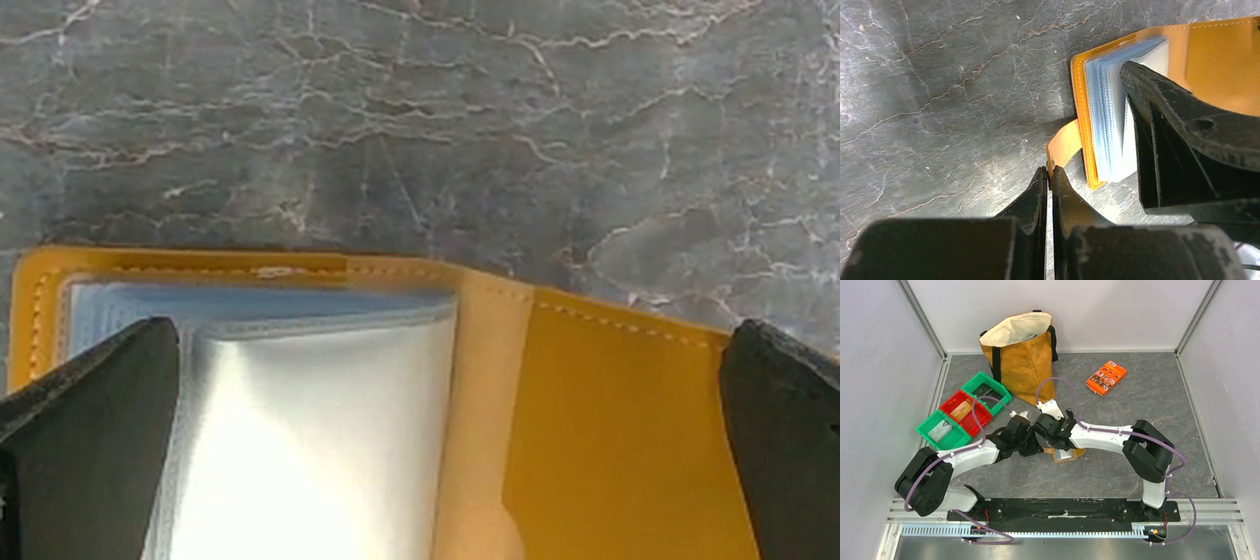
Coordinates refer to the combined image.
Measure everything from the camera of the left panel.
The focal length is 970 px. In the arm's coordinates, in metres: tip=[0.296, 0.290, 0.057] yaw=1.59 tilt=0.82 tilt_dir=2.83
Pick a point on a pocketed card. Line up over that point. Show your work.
Pocketed card: at (306, 548)
Where the gripper would land: (403, 316)
Error right in the image ~ -0.019 m
Error up in the image ~ -0.041 m
Image right, in the arm's axes = (cos(yaw), sin(yaw)) = (cos(1.59), sin(1.59)) = (-0.019, 1.000)
Image up, in the arm's axes = (-sin(yaw), cos(yaw)) = (-1.000, -0.019)
Move = error right * image right + error up * image up = -0.019 * (-0.019, 1.000) + (-0.041) * (-1.000, -0.019) = (0.041, -0.018) m
Target = tip + move = (0.296, 0.290) + (0.041, -0.018) = (0.337, 0.272) m
Distance to move = sqrt(0.041**2 + (-0.018)**2) = 0.045 m
Lined up before moving (within 0.02 m)? 0.045 >= 0.02, so no
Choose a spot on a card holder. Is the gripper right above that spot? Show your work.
Card holder: at (625, 548)
Where the gripper would land: (403, 316)
Error right in the image ~ 0.029 m
Error up in the image ~ -0.037 m
Image right, in the arm's axes = (cos(yaw), sin(yaw)) = (cos(1.59), sin(1.59)) = (-0.019, 1.000)
Image up, in the arm's axes = (-sin(yaw), cos(yaw)) = (-1.000, -0.019)
Move = error right * image right + error up * image up = 0.029 * (-0.019, 1.000) + (-0.037) * (-1.000, -0.019) = (0.036, 0.030) m
Target = tip + move = (0.296, 0.290) + (0.036, 0.030) = (0.332, 0.320) m
Distance to move = sqrt(0.036**2 + 0.030**2) = 0.047 m
Lined up (within 0.02 m)? 0.047 >= 0.02, so no
